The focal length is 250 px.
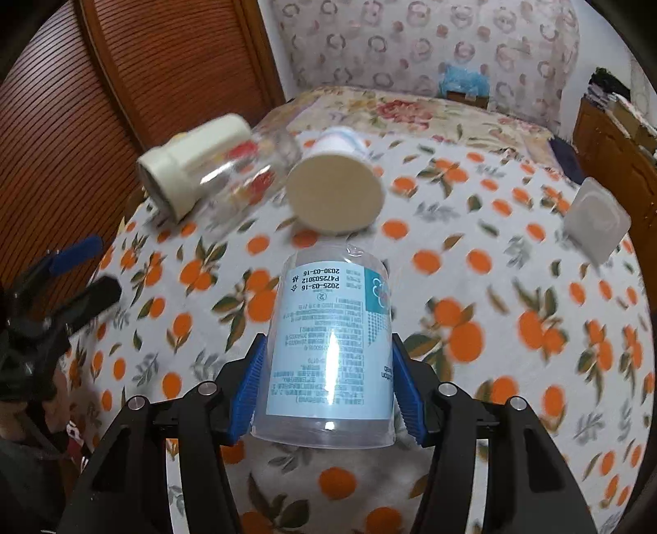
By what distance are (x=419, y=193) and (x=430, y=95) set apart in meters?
1.966

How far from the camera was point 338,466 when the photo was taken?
0.111 meters

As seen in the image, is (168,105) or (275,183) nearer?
(275,183)

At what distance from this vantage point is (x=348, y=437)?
6.9 centimetres

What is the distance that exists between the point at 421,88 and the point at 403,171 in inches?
75.85

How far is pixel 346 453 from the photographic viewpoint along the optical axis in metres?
0.115

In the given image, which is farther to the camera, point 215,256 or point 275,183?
point 275,183

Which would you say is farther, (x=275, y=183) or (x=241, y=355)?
(x=275, y=183)

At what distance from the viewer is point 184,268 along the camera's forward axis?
0.699 ft

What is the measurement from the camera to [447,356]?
0.442 feet

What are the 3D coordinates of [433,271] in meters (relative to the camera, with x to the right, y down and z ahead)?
(0.075, -0.003, 0.168)

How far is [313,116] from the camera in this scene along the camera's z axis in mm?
916

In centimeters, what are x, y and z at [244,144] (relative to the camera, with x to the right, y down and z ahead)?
(-7.8, -12.5, 20.7)

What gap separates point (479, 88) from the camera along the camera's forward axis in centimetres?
115.4

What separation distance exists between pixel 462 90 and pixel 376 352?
1963 millimetres

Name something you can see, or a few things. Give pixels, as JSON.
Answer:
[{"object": "clear labelled cup", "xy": [328, 349]}]

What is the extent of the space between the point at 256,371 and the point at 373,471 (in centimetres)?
9.0

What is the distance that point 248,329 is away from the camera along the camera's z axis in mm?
168
